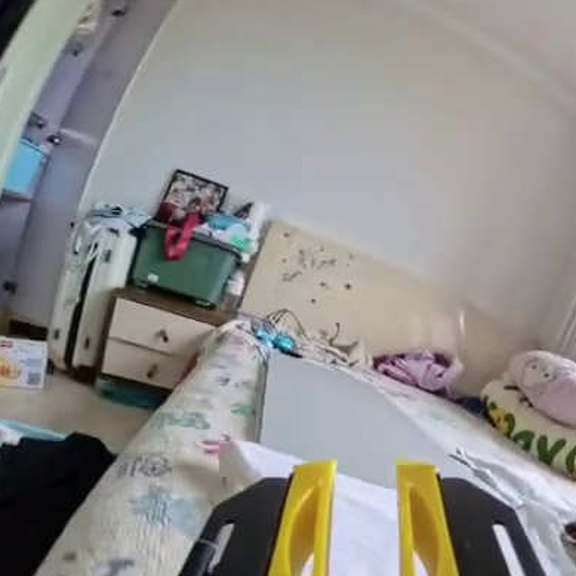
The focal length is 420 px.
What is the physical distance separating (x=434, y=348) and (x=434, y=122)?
1.473 metres

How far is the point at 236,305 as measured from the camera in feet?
7.621

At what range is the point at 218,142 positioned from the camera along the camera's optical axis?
8.338ft

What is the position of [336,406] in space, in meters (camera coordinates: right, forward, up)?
(0.123, 1.042, -0.301)

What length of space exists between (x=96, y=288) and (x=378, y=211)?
1.620 meters

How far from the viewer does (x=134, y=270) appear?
86.42 inches

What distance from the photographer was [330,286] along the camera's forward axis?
248.9 centimetres

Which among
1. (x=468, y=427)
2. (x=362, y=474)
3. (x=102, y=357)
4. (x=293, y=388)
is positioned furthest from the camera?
(x=102, y=357)

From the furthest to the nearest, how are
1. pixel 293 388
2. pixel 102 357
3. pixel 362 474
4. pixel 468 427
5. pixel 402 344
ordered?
pixel 402 344
pixel 102 357
pixel 468 427
pixel 293 388
pixel 362 474

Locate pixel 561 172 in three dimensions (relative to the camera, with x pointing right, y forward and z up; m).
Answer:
(1.850, 2.636, 0.983)

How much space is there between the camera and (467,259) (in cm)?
260.1

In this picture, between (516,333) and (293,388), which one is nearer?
(293,388)

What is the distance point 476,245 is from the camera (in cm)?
260.7

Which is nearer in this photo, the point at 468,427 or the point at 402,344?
the point at 468,427

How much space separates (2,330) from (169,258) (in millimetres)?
1313

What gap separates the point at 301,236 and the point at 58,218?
4.897 feet

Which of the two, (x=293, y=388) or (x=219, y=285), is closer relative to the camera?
(x=293, y=388)

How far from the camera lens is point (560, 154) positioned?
2638 mm

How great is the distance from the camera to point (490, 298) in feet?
8.553

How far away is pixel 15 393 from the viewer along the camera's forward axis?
1.647m

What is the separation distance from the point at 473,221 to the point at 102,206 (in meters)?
2.142

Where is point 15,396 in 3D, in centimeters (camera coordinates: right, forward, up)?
(-120.7, 162.3, -35.6)

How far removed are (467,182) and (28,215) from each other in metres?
2.742
